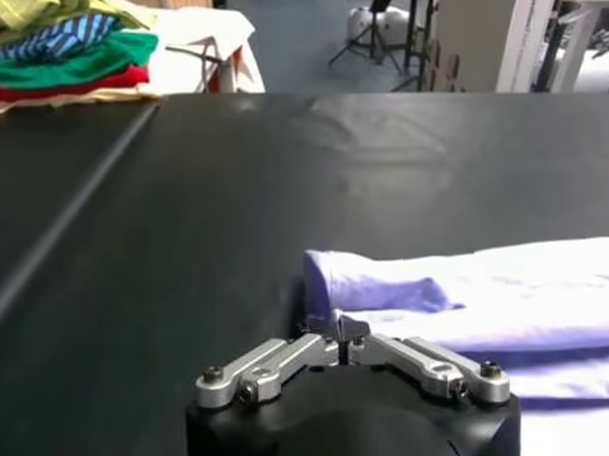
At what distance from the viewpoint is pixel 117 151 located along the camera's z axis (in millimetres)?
441

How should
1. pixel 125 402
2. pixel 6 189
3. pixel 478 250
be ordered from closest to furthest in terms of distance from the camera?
pixel 125 402, pixel 478 250, pixel 6 189

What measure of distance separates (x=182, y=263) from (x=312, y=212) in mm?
109

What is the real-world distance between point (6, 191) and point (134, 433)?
29.6 centimetres

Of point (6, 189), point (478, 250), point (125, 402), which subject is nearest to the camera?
point (125, 402)

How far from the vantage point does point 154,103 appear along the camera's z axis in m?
0.528

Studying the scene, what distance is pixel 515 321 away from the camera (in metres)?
0.249

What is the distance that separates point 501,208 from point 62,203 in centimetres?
37.5

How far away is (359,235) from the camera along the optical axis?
321 mm

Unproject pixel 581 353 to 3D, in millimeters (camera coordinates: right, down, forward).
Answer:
(171, 77, 248)

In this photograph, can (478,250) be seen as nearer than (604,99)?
Yes

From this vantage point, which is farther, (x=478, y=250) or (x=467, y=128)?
(x=467, y=128)

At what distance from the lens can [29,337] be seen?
267mm

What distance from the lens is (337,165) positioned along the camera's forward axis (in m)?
0.397

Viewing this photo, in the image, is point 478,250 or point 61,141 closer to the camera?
point 478,250

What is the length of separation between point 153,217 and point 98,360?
0.441 feet

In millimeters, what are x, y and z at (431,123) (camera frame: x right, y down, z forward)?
(138, -112, 449)

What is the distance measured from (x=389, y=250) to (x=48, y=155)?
1.206 feet

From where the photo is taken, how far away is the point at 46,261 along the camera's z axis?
320mm

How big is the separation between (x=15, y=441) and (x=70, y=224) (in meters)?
0.182

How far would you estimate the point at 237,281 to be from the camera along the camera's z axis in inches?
11.50

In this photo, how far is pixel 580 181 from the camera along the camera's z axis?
356 millimetres

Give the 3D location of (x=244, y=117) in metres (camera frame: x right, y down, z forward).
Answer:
(-0.068, -0.126, 0.485)
